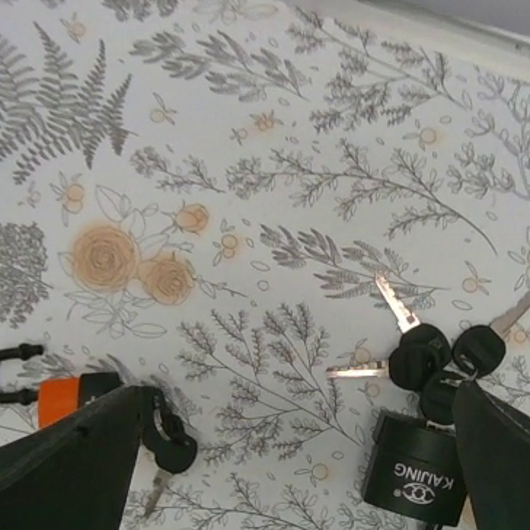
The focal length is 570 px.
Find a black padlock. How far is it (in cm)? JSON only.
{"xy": [414, 479], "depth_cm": 29.4}
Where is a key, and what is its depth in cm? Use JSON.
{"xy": [479, 350], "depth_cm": 31.6}
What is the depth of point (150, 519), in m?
0.326
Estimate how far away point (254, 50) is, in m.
0.337
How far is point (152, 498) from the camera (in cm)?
32.7
